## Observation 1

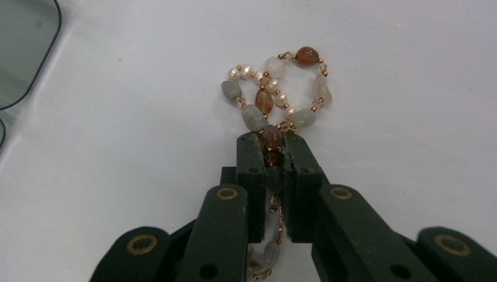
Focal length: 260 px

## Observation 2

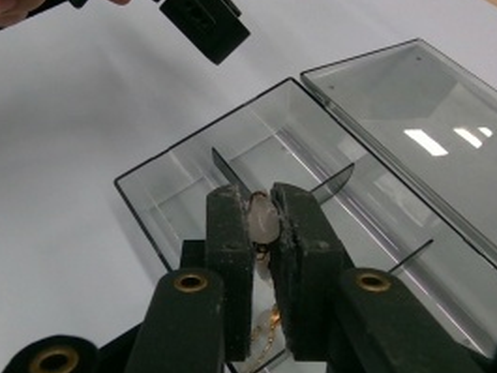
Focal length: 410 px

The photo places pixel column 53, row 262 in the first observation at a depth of 0.119 m.
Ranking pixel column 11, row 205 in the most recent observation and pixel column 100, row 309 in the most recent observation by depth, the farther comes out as pixel column 11, row 205 in the most recent observation.
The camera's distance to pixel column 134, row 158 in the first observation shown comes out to 0.118 m.
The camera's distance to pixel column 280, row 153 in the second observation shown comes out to 0.272 m.
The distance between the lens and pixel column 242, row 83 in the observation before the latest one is 0.114 m.
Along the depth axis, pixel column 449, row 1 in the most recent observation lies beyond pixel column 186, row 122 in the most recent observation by 0.053 m.
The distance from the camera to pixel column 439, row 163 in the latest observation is 0.263 m.
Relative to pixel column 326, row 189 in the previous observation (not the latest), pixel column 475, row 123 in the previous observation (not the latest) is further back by 0.030 m.
